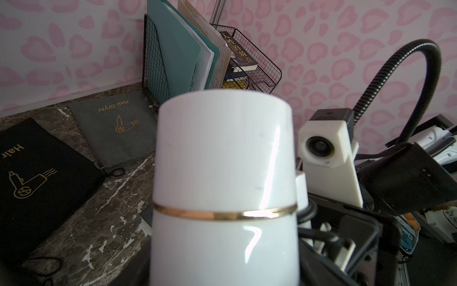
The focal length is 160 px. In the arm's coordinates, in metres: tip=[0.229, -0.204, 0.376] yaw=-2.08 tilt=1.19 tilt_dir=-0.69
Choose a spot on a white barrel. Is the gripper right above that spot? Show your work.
White barrel: at (222, 173)
Where the gripper would land: (223, 233)
Error right in the picture ≈ -0.022 m
Error up in the picture ≈ 0.008 m
Picture right, in the arm's axes = (cos(yaw), sin(yaw)) = (cos(-2.08), sin(-2.08)) = (-0.487, -0.873)
Picture up, in the arm's axes = (-sin(yaw), cos(yaw)) = (0.873, -0.487)
Move = error right × picture right + error up × picture up = -0.022 × (-0.487, -0.873) + 0.008 × (0.873, -0.487) = (0.018, 0.015) m
Target = tip + move = (0.229, -0.204) + (0.018, 0.015) = (0.247, -0.189) m
Length of the move = √(0.018² + 0.015²) = 0.023 m
Lined up (within 0.02 m)? 0.023 ≥ 0.02, so no
